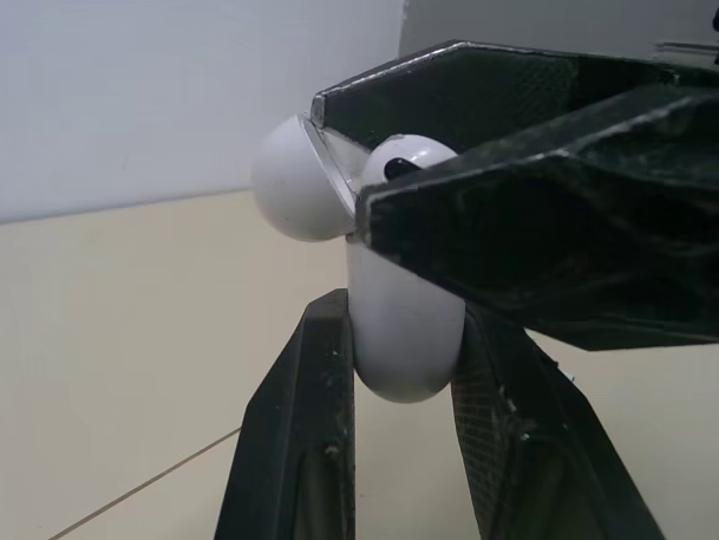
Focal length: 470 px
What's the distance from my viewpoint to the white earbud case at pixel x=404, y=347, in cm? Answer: About 7.3cm.
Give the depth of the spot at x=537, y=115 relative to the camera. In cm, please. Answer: The spot at x=537, y=115 sits about 7.2cm away.
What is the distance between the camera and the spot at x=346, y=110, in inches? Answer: 2.7in or so.
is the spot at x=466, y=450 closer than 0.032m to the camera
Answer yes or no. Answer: No
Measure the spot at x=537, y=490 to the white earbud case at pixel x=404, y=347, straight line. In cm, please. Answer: Roughly 2.6cm.
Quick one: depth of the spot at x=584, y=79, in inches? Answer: Depth: 2.8in.
